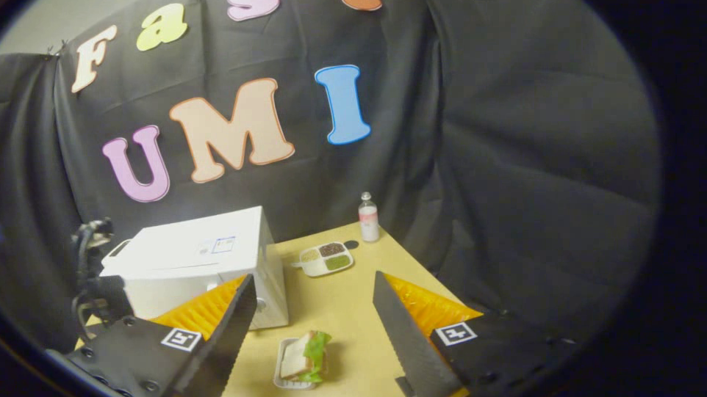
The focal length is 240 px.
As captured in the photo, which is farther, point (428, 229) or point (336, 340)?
point (428, 229)

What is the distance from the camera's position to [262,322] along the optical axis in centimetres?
44.9

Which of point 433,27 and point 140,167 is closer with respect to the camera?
point 140,167

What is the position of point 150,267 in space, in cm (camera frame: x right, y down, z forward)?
(-42.8, 18.9, 35.3)

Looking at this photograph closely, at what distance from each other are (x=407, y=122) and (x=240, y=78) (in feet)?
2.025

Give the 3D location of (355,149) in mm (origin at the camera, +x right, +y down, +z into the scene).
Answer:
(10, -198, 832)

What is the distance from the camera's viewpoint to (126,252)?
15.63 inches

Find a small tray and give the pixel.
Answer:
(295, 384)

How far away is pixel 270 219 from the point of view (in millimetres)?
822

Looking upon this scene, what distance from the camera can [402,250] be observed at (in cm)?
73.4

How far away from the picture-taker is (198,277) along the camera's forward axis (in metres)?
0.360

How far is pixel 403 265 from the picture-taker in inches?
26.37

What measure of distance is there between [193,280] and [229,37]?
0.828 metres

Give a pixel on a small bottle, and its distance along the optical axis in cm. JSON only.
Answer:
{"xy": [367, 217], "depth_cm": 76.1}

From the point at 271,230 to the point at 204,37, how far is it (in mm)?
853

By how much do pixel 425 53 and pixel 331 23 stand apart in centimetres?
38.5

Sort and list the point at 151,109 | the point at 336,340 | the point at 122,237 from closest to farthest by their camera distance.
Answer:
the point at 336,340, the point at 151,109, the point at 122,237

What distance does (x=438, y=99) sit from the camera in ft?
2.665

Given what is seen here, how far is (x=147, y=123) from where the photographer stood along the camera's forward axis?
528 mm
